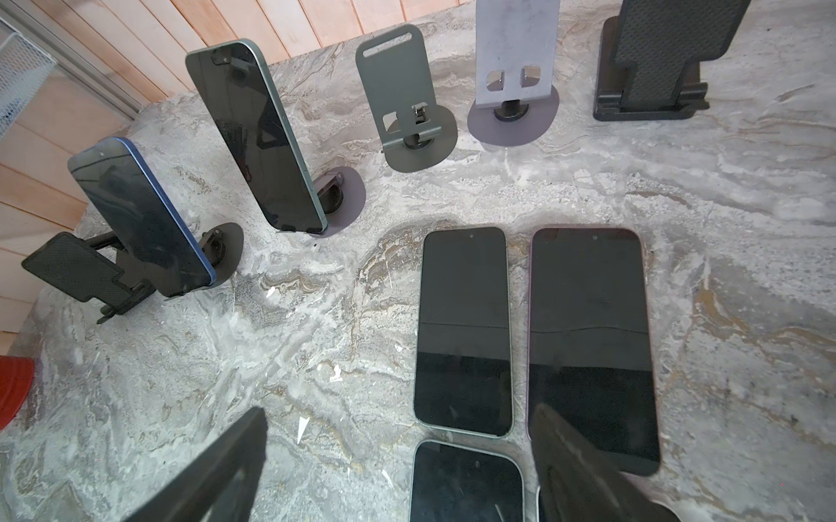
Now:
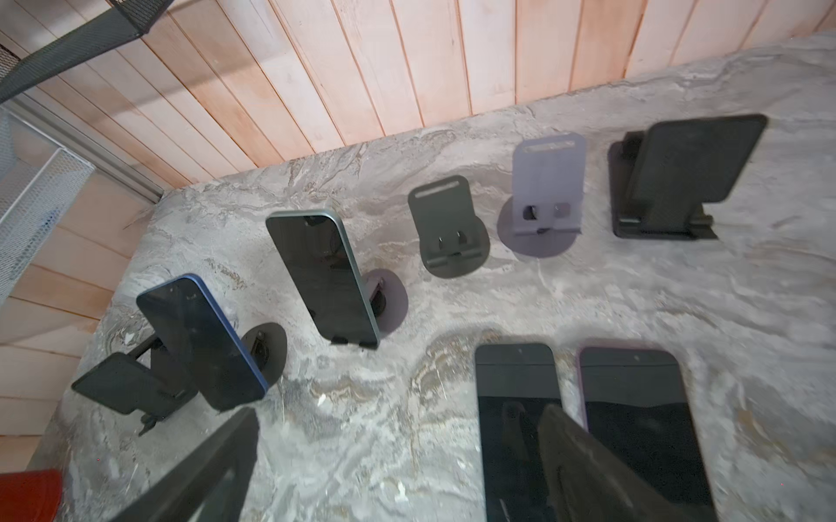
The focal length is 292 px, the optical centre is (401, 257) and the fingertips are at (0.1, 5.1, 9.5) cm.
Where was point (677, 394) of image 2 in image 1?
[634, 275]
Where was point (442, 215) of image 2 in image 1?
[397, 86]
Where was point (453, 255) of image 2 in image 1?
[411, 138]
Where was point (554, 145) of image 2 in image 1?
out of view
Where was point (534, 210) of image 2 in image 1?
[500, 79]
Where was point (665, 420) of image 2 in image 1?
[615, 298]
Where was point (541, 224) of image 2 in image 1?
[508, 95]
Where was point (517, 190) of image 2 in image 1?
[482, 56]
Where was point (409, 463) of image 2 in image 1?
[347, 347]
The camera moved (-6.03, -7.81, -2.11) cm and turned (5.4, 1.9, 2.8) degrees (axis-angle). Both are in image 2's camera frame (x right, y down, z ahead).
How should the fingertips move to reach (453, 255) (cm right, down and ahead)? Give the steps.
Same point in image 1: (411, 138)
Lens distortion: small, but non-square pixels can throw off triangulation
Estimated depth ≈ 31.4 cm
Right of the camera = (x - centre x) * depth / focal length = (453 - 401) * 31.4 / 292 = 5.6 cm
Down from the camera = (y - centre y) * depth / focal length = (255 - 257) * 31.4 / 292 = -0.2 cm
From the fingertips = (right, down, depth) - fingertips = (5.6, -0.2, 31.4) - (0.1, 5.1, 9.5) = (5.5, -5.3, 21.9) cm
Between the fingers? no
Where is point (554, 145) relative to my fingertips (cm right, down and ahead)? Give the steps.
Same point in image 1: out of view, so can't triangulate
Estimated depth ≈ 25.5 cm
Right of the camera ≈ 13.4 cm
Down from the camera ≈ -9.1 cm
From the fingertips = (right, down, depth) - fingertips = (13.4, -9.1, 25.5) - (0.1, 5.1, 9.5) = (13.3, -14.2, 16.0) cm
Between the fingers? no
